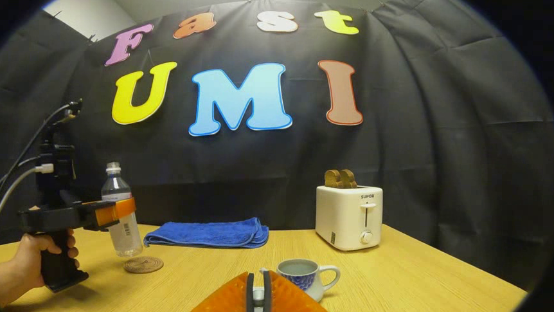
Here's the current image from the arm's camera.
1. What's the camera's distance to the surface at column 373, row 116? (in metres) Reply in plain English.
Maybe 0.739 m.
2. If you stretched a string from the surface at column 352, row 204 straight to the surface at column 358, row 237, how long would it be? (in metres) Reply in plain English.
0.089 m
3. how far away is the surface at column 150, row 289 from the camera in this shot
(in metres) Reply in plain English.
Maybe 0.227 m.
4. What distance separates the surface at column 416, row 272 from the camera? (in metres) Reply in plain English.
0.255 m or so.
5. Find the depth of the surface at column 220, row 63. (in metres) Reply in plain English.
0.742 m or so.
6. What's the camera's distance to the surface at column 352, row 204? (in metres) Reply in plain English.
Depth: 0.432 m.
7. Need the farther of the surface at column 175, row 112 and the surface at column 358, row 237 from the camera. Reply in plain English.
The surface at column 175, row 112 is deeper.
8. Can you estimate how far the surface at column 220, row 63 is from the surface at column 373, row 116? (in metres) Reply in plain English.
0.653 m
